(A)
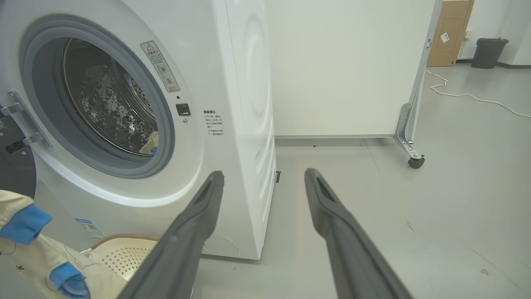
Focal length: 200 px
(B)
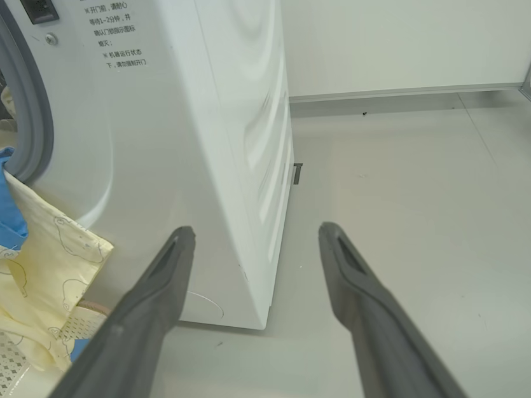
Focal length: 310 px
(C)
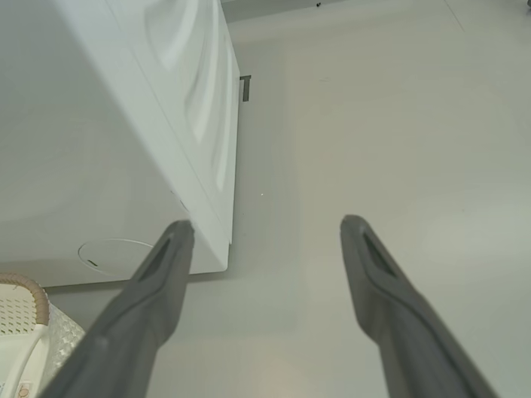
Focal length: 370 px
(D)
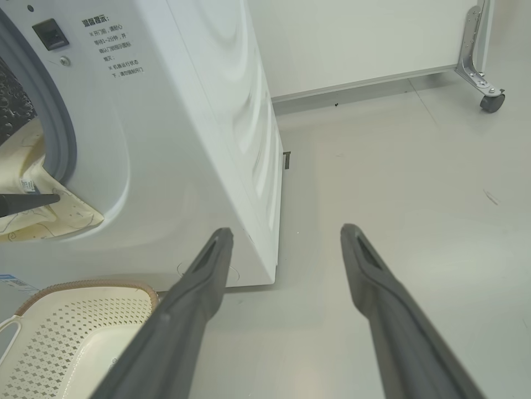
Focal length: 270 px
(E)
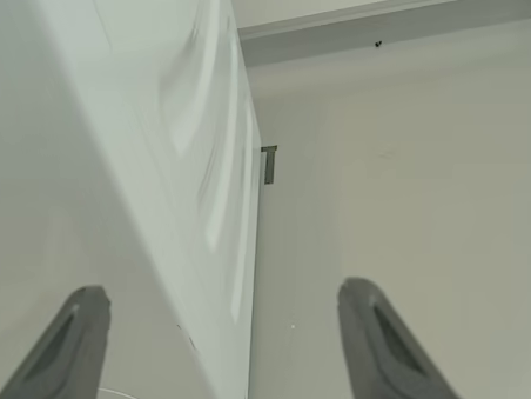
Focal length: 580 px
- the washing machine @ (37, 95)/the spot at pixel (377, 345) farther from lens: the washing machine @ (37, 95)
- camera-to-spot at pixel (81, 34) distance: 25.6cm
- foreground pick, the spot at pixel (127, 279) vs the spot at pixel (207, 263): the spot at pixel (127, 279)
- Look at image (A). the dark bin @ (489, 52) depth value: 169.9cm
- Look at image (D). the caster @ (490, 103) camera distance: 70.0cm
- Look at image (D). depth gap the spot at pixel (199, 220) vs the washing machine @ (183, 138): 9.8cm
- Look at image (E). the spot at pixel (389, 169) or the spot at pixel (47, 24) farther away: the spot at pixel (389, 169)
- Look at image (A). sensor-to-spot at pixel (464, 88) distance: 154.4cm
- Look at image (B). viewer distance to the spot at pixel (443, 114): 86.2cm
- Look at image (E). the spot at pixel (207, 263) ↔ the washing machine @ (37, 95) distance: 21.4cm
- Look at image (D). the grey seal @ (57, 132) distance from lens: 31.4cm
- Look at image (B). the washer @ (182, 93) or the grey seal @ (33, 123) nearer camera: the washer
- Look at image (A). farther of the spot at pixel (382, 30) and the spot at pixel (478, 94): the spot at pixel (478, 94)
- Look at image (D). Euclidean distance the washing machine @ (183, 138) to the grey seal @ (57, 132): 15.0cm
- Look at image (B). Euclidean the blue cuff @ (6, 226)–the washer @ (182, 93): 29.4cm
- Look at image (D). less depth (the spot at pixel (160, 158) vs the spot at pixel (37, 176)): the spot at pixel (160, 158)
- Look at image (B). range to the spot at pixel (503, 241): 55.7cm
